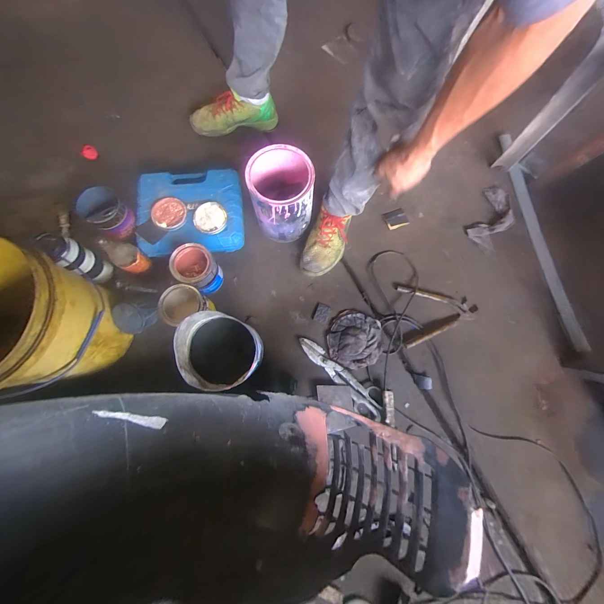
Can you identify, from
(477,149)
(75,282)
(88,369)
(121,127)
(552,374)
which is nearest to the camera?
(75,282)

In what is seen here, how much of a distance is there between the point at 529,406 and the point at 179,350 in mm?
907

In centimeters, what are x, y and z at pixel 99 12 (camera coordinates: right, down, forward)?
(-80.0, -114.5, 106.8)

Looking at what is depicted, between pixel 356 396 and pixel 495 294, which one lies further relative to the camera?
pixel 495 294

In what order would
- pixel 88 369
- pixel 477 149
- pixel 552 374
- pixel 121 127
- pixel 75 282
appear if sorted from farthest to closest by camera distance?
pixel 121 127 → pixel 477 149 → pixel 552 374 → pixel 88 369 → pixel 75 282

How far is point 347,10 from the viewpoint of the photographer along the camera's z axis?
93.3cm

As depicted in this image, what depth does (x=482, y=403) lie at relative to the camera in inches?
28.16

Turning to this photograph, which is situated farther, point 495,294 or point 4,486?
point 495,294

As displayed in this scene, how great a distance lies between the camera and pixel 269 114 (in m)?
0.836

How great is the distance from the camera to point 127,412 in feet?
2.051

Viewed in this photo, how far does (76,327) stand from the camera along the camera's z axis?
528 millimetres

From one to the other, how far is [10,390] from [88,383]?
132 mm

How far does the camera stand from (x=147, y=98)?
3.541ft

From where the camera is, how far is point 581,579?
0.634 metres

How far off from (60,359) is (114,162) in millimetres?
753

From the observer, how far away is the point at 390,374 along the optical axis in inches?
29.07

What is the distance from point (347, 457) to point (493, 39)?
0.666 meters

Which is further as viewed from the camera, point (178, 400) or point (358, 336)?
point (358, 336)

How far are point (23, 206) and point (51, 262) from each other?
1.857 ft

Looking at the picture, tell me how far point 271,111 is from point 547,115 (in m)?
0.757

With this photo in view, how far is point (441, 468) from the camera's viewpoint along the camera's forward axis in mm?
435

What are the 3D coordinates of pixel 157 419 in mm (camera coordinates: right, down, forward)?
(-344, 280, 642)

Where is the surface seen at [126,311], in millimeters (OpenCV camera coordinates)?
(-403, 21, 620)
